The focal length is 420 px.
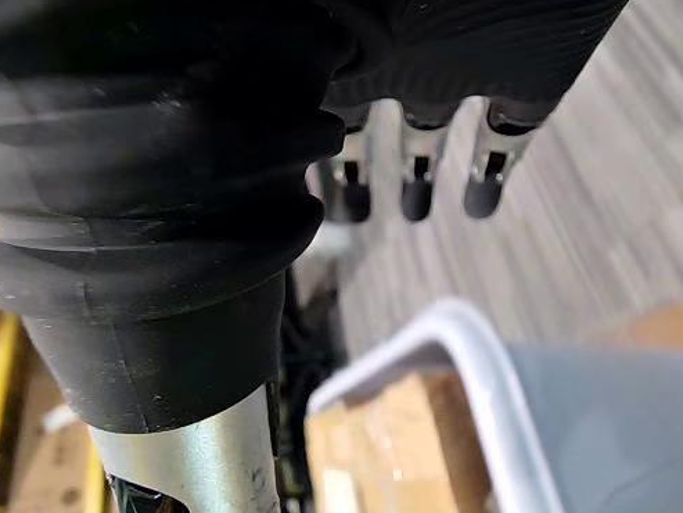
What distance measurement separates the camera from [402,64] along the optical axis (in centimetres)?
8.3

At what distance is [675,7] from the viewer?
58.4cm

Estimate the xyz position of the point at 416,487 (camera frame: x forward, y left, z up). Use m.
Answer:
(0.303, -0.056, -0.171)

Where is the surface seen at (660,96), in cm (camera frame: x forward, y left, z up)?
(60.5, -47.5, 23.8)

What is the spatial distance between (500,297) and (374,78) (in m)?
0.894

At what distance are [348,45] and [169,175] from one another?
36 millimetres

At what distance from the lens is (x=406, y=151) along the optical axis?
14.8 centimetres

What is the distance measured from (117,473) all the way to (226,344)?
34 millimetres

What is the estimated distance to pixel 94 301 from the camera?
5.6cm

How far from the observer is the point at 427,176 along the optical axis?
6.26 inches

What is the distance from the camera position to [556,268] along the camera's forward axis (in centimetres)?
77.4

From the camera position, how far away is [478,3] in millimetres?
68

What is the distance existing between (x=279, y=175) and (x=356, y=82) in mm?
41

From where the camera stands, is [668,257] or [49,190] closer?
[49,190]

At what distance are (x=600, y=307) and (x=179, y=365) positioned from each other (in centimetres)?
78.2

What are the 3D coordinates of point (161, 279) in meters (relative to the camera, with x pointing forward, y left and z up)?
(0.056, 0.024, -0.003)

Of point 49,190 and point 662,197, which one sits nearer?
point 49,190

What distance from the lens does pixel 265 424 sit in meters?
0.091

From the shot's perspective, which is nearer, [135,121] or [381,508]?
[135,121]

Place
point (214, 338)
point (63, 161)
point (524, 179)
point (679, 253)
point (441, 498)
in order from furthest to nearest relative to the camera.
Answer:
point (524, 179) → point (679, 253) → point (441, 498) → point (214, 338) → point (63, 161)

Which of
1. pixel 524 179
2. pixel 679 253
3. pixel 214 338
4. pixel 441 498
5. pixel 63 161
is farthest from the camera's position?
pixel 524 179

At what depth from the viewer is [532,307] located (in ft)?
2.708

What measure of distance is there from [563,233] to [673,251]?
191 mm
